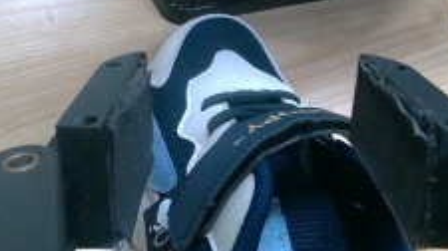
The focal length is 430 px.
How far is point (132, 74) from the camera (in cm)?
9.8
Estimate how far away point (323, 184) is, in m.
0.163
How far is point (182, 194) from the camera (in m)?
0.142
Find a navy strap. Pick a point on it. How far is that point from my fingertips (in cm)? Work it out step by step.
Where the fingertips would meet: at (263, 101), depth ≈ 11.2 cm
Navy strap: at (269, 130), depth ≈ 13.8 cm
Ahead = object depth - fingertip depth = 13.8 - 11.2 = 2.6 cm
Right of the fingertips ≈ 0.4 cm
Down from the fingertips ≈ 1.0 cm
Total distance = √(ahead² + right² + down²) = √(2.6² + 0.4² + 1.0²) = 2.8 cm
